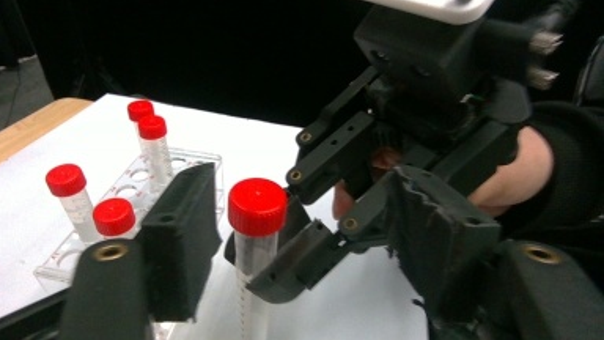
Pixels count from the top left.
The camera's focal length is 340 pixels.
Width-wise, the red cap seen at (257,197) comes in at 20 millimeters.
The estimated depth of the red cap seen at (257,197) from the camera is 123 millimeters.
